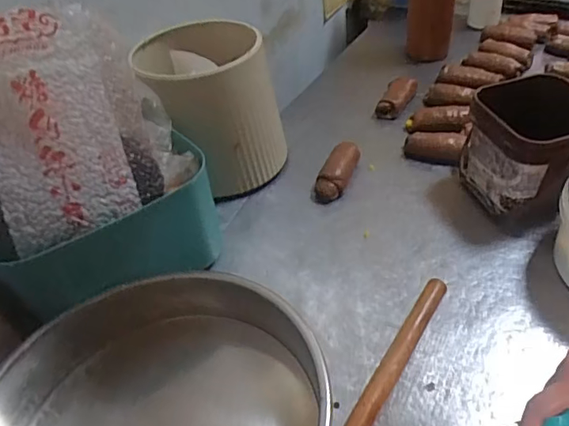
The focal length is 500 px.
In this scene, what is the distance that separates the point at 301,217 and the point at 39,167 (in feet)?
1.112

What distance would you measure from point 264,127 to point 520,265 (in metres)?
0.405

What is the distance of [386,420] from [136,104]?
420mm

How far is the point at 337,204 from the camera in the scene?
733mm

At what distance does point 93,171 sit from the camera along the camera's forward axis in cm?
53.2

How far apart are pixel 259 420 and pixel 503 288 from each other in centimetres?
34.2

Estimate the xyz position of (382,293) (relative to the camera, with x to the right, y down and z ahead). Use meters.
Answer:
(0.123, 0.101, 0.603)

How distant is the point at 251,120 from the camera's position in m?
0.711

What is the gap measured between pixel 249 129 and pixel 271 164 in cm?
7.6

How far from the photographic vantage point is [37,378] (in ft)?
1.790

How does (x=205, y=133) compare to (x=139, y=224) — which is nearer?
(x=139, y=224)

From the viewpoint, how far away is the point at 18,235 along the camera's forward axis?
1.737ft

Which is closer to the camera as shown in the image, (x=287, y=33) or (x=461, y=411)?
(x=461, y=411)

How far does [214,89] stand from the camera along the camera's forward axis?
66.1cm

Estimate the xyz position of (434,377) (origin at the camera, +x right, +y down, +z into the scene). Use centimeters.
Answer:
(16.2, 17.9, 51.8)

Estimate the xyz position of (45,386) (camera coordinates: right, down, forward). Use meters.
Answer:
(-0.250, 0.184, 0.556)

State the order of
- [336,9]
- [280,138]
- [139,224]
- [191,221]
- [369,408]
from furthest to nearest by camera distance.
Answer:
[336,9]
[280,138]
[191,221]
[139,224]
[369,408]

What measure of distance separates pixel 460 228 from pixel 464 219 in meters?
0.018

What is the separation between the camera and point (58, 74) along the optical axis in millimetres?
508

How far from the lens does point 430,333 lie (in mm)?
556

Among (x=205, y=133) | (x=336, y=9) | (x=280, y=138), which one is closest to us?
(x=205, y=133)

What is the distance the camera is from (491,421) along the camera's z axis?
477mm

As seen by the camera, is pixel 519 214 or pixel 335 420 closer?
pixel 335 420
